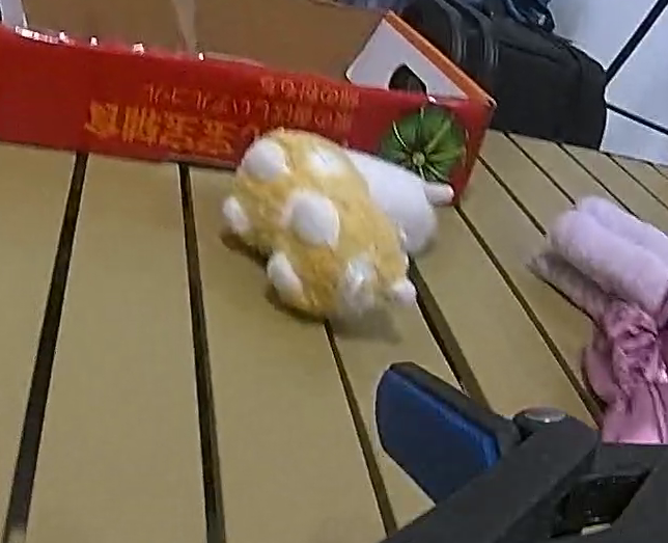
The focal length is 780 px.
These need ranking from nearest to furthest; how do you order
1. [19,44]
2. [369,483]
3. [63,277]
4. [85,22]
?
1. [369,483]
2. [63,277]
3. [19,44]
4. [85,22]

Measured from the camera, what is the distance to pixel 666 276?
385mm

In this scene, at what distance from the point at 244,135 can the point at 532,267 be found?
0.617ft

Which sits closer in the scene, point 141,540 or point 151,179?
point 141,540

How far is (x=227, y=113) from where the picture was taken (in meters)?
0.43

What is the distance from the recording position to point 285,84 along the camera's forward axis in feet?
1.41

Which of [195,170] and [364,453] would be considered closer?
[364,453]

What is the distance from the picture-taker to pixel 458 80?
1.686 feet

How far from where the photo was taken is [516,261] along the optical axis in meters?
0.46

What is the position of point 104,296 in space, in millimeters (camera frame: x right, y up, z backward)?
(-97, -11, -319)

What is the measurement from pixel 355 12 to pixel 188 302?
1.326 ft

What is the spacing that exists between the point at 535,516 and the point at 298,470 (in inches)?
7.49

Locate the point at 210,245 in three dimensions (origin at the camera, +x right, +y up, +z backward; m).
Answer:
(-0.062, 0.013, -0.382)

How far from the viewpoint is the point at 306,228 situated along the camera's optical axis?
1.063 feet

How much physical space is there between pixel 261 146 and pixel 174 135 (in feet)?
0.32

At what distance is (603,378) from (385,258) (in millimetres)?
119

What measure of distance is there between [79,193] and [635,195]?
18.53 inches

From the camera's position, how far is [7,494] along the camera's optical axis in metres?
0.21

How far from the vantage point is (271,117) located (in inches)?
17.35

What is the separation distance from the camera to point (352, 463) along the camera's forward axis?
27.5cm

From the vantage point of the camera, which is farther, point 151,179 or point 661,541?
point 151,179

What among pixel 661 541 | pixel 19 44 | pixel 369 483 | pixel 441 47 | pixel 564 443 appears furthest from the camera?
pixel 441 47

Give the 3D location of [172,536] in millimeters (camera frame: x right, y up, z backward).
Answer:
(-45, -81, -223)
